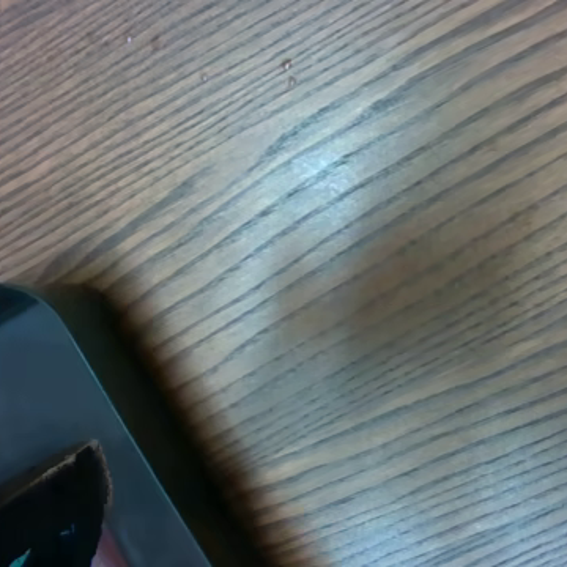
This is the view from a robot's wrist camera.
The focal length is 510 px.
The off-center distance of the wet black tray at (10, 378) from the gripper centerline is 0.146 metres left.
